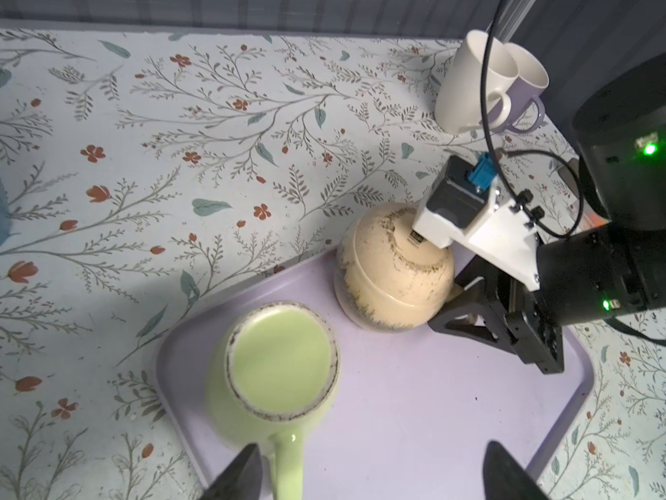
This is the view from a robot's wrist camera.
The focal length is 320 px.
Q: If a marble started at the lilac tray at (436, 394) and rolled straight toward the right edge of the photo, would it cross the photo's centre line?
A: no
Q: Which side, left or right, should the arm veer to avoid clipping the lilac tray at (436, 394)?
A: left
